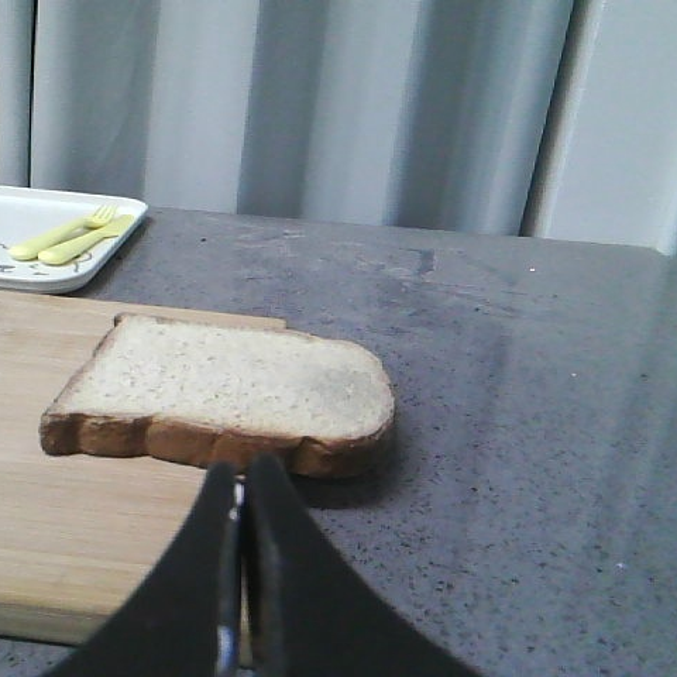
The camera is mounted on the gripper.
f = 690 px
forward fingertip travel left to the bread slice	6 inches
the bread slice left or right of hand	left
